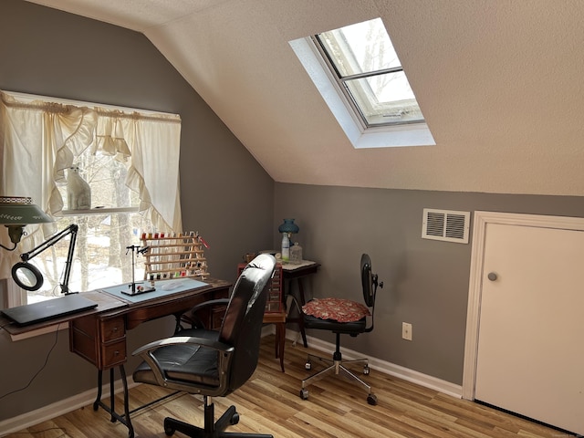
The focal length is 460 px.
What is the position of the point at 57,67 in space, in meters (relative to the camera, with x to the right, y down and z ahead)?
(-1.28, -0.83, 2.50)

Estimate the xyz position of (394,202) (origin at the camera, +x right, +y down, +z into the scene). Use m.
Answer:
(0.73, -0.12, 3.24)

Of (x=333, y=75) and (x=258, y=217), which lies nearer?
(x=333, y=75)

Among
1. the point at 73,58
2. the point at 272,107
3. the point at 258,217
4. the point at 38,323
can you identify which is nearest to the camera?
the point at 38,323

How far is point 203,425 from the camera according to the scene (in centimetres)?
263

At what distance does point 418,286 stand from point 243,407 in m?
1.41

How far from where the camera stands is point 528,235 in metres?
2.69

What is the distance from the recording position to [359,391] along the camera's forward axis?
304 cm

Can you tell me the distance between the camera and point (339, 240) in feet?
11.7

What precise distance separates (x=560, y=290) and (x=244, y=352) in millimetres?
1833

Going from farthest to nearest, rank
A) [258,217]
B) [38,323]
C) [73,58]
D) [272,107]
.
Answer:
1. [258,217]
2. [272,107]
3. [73,58]
4. [38,323]

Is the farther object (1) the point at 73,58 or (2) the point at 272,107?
(2) the point at 272,107

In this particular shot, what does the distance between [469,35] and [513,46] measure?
0.18 m

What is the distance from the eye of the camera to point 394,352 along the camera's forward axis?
3320mm

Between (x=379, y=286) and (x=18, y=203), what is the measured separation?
7.26 feet

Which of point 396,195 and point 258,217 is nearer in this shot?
point 396,195

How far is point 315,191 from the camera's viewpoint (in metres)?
3.69

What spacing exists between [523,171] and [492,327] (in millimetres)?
1001

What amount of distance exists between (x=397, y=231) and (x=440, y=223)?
32 cm

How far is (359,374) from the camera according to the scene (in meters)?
3.29

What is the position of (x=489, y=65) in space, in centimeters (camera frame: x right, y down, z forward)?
(89, -69, 206)

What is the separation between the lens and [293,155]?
346 centimetres

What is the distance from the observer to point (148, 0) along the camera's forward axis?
2328 mm
